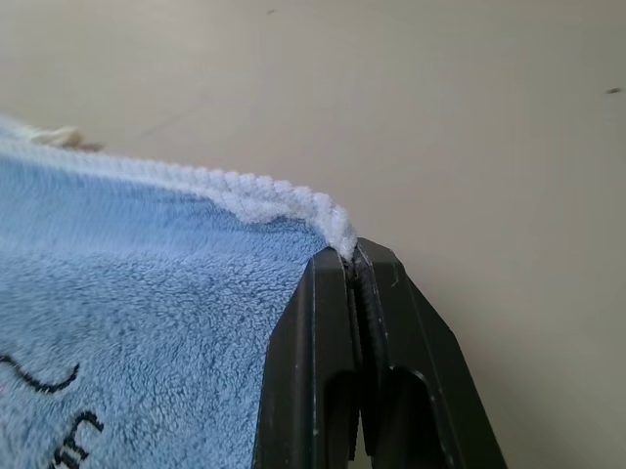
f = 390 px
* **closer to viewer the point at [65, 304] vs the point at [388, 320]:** point at [388, 320]
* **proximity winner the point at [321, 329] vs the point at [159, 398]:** point at [321, 329]
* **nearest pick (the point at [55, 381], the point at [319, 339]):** point at [319, 339]
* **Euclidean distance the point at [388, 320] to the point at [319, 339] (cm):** 1.2
